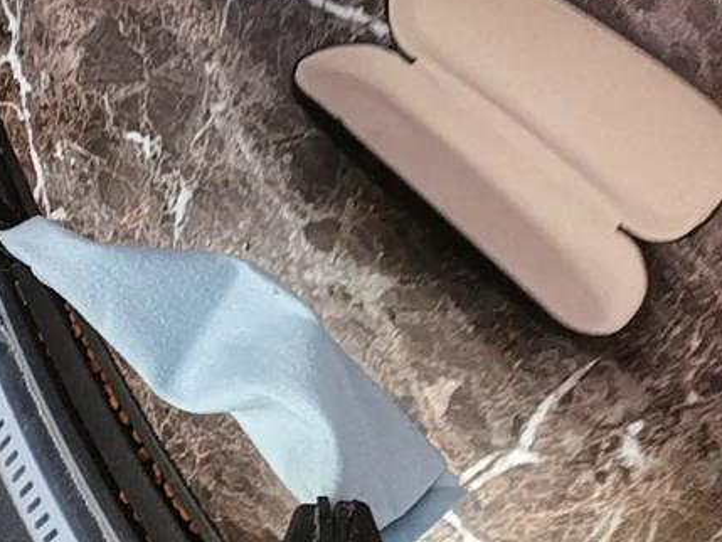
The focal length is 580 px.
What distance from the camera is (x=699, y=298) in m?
0.20

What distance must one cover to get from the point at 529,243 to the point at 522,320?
0.099 ft

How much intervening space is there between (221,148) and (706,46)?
231 millimetres

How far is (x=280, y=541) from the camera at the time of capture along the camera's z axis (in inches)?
9.42

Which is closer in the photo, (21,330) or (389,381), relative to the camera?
(389,381)

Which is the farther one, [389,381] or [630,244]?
[389,381]

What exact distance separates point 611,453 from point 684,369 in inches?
1.66

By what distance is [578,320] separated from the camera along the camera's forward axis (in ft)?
0.56

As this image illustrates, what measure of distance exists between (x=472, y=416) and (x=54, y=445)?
0.23m

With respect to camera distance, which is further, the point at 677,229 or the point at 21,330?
the point at 21,330

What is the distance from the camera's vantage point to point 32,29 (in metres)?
0.34

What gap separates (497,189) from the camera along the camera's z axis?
0.23 metres

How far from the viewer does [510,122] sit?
221mm

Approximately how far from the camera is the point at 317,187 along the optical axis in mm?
254

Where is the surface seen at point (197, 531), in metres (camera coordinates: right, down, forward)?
(-0.077, 0.127, 0.252)

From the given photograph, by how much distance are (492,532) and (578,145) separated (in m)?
0.15

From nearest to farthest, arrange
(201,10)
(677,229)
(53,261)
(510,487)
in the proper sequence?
(53,261), (677,229), (510,487), (201,10)

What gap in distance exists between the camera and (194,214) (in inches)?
10.76

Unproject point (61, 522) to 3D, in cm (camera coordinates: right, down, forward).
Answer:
(-16.7, 14.6, 27.7)

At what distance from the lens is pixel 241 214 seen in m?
0.26

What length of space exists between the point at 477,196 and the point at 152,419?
187mm

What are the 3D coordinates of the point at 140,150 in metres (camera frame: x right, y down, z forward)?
(-0.119, -0.064, 0.291)

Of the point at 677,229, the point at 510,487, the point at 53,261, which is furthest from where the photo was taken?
the point at 510,487
